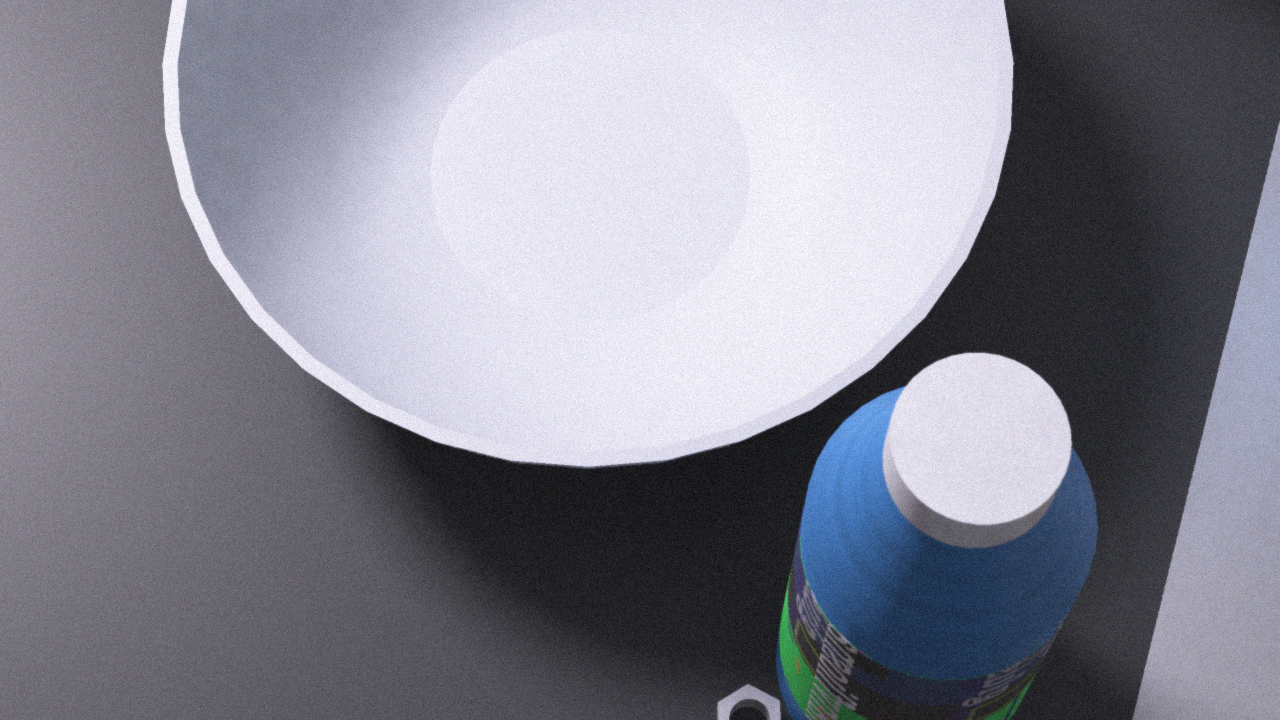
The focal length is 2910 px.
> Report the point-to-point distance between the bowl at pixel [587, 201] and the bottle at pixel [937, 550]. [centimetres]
approx. 18cm
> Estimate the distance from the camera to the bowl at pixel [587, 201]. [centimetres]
approx. 65cm
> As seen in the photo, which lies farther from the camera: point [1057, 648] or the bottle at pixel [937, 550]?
point [1057, 648]
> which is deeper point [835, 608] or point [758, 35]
point [758, 35]
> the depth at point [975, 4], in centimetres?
approx. 61cm
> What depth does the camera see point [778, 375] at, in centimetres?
approx. 61cm
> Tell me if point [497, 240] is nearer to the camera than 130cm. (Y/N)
Y
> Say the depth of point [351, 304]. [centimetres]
approx. 62cm
